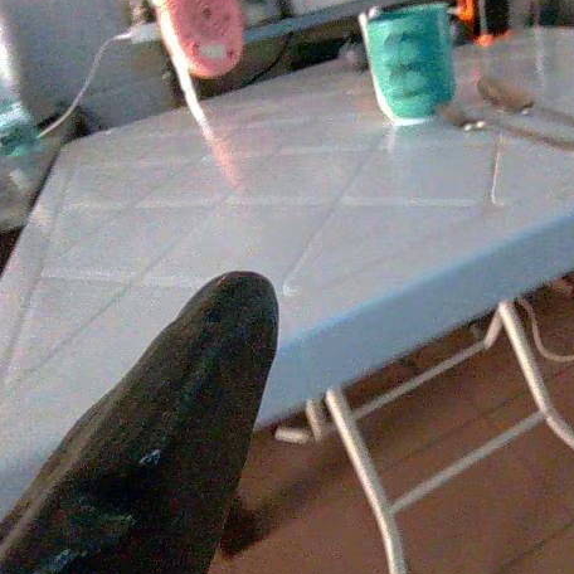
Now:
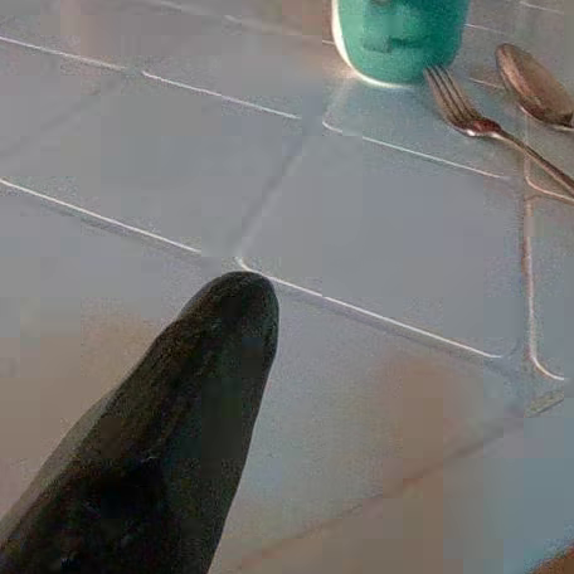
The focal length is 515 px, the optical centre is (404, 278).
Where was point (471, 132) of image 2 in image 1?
[467, 128]
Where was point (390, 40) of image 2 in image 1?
[408, 92]
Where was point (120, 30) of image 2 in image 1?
[265, 139]
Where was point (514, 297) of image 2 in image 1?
[484, 183]
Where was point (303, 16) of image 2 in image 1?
[366, 105]
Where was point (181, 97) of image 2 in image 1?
[304, 155]
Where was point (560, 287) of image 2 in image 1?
[511, 174]
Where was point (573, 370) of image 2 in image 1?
[512, 199]
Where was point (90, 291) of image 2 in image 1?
[279, 222]
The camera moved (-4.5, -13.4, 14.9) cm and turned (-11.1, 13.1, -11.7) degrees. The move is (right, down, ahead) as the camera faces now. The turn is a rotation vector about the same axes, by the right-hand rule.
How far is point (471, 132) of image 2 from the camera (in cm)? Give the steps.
Same point in image 1: (467, 128)
Lens distortion: small
Without the rotation = (467, 128) rotated by (11.1, -13.1, 11.7) degrees = (391, 19)
Disparity in y = 19 - 132 = -113 px
Pixels from centre = 19 - 278 = -259 px
Depth = (focal length * move down - pixels from centre * move ahead) / disparity = (515 * (-13.4) - (-259) * 14.9) / (-113) = (-6901 - (-3859.1)) / (-113) = -3041.9 / (-113) = 26.9 cm
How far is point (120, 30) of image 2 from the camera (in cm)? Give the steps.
Same point in image 1: (265, 139)
Lens distortion: small
Without the rotation = (265, 139) rotated by (11.1, -13.1, 11.7) degrees = (159, -39)
Disparity in y = -39 - 30 = -69 px
Pixels from centre = -39 - 278 = -317 px
Depth = (focal length * move down - pixels from centre * move ahead) / disparity = (515 * (-13.4) - (-317) * 14.9) / (-69) = (-6901 - (-4723.3)) / (-69) = -2177.7 / (-69) = 31.6 cm
